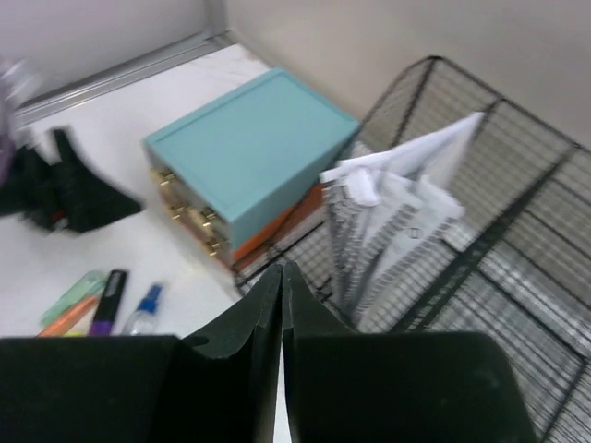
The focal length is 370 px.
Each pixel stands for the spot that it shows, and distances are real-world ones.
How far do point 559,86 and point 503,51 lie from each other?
7.5cm

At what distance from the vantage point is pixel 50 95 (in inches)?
26.37

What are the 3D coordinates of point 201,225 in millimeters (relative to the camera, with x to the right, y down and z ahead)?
(-110, 2, 420)

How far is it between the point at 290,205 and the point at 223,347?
406mm

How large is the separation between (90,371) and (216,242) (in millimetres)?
447

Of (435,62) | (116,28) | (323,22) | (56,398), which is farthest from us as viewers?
(116,28)

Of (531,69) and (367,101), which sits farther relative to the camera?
(367,101)

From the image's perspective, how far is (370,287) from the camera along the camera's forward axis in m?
0.373

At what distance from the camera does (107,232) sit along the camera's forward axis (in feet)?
1.725

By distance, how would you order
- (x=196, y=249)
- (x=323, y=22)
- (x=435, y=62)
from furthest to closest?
(x=323, y=22) > (x=196, y=249) > (x=435, y=62)

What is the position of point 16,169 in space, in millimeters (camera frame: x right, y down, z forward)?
(-251, -49, 322)

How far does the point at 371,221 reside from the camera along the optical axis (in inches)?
13.03

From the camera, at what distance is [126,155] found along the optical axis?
0.604 metres

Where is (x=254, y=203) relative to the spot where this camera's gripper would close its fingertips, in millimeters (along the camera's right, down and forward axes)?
(-42, -42, 252)

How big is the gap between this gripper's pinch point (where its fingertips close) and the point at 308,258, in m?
0.388

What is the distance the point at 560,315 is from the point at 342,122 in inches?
16.62

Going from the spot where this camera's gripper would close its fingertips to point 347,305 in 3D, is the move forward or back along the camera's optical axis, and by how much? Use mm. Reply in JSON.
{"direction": "forward", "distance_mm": 260}

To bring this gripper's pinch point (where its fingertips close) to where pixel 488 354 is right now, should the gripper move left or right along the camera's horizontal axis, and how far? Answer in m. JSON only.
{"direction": "right", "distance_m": 0.023}

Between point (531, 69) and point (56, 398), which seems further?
point (531, 69)

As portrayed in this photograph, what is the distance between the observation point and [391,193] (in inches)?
12.27

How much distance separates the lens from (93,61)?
29.30 inches

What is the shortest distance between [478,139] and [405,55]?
164mm

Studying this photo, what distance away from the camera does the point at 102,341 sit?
0.112 feet

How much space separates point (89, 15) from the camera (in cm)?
67.9

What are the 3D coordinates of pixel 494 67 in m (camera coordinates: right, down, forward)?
(0.248, -0.197, 0.454)

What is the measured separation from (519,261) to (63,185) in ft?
1.975

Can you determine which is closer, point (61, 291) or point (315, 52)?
point (61, 291)
